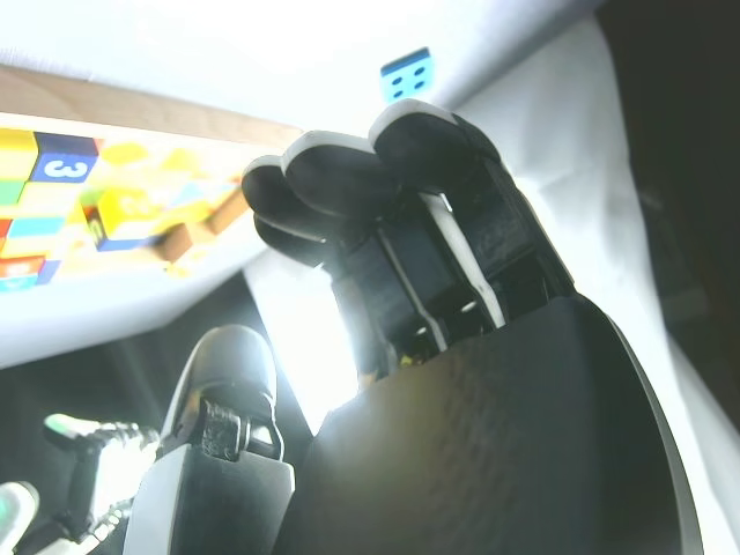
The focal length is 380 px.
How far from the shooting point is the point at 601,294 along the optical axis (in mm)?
532

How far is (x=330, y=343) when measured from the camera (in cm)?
74.4
